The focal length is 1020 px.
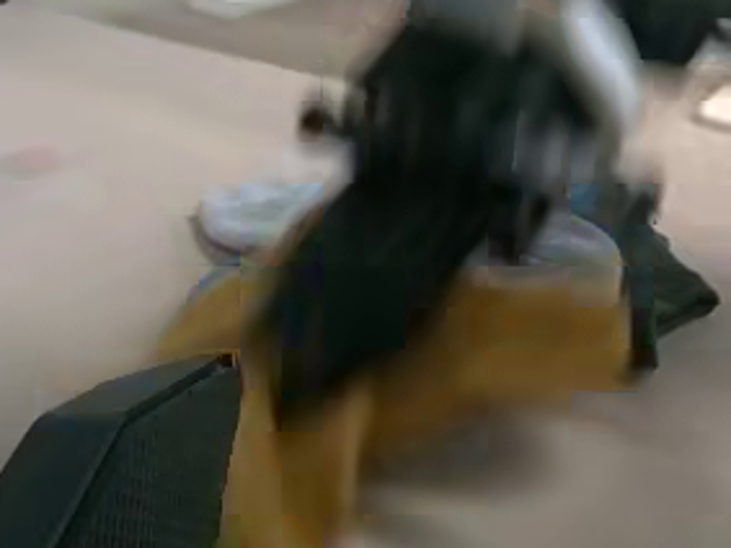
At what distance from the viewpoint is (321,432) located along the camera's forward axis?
0.25 m

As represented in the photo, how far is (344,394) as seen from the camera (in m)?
0.25

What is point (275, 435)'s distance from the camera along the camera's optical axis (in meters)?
0.25

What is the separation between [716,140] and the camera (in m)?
0.51

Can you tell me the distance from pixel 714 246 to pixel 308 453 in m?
0.22

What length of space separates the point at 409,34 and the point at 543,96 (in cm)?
3.6

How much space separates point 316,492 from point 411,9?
11.9 cm

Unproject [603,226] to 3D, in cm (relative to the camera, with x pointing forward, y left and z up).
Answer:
(33.6, -8.0, 1.6)

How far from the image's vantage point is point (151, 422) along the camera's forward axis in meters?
0.08

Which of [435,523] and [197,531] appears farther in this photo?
[435,523]

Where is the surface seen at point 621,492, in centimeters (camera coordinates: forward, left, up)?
(26.1, -6.8, -5.8)

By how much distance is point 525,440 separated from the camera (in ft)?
0.93

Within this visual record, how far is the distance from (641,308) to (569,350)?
0.215 feet

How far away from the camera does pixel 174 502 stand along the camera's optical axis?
86mm

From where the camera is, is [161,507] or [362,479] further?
[362,479]

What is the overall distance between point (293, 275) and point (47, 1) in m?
0.58

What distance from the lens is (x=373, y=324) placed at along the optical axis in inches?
9.75

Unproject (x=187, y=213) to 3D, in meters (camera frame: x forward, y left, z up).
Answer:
(0.426, 0.070, 0.024)

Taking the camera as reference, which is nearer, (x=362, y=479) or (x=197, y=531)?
(x=197, y=531)

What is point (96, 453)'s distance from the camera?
0.07 m

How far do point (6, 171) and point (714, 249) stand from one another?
0.30m
